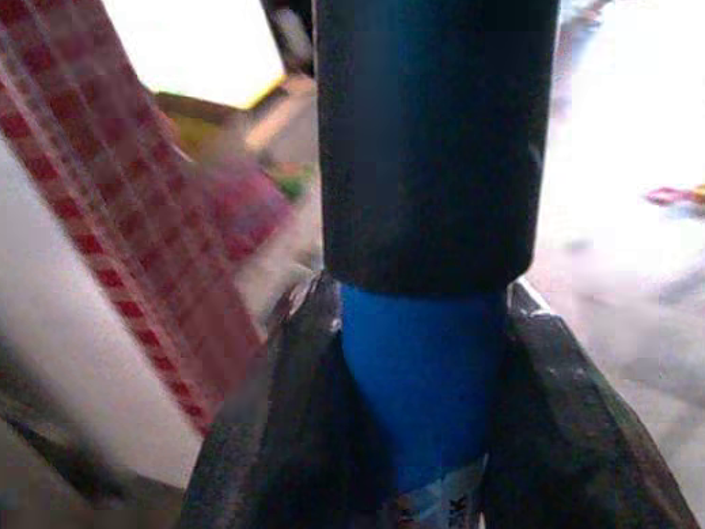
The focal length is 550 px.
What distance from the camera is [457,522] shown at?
77 mm

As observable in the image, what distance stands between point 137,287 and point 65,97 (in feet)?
0.753

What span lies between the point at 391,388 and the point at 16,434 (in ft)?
3.271

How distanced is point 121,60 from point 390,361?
70.7 cm

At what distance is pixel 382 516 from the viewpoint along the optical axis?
0.076m

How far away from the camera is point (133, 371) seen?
0.857 m

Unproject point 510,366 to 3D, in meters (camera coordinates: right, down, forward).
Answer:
(0.020, 0.013, 0.069)

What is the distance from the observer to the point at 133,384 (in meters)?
0.882

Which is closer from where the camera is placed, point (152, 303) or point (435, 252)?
point (435, 252)

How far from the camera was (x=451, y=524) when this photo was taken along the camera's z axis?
7.7cm

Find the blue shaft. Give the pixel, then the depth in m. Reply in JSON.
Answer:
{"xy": [423, 380], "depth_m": 0.064}

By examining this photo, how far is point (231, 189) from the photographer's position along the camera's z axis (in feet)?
3.316

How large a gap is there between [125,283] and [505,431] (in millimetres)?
678

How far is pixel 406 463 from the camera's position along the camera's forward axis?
2.78 inches

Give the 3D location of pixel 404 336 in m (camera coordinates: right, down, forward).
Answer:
(0.006, 0.008, 0.062)

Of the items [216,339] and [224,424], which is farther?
[216,339]

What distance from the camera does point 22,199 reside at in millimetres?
680

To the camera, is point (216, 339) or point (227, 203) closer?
point (216, 339)
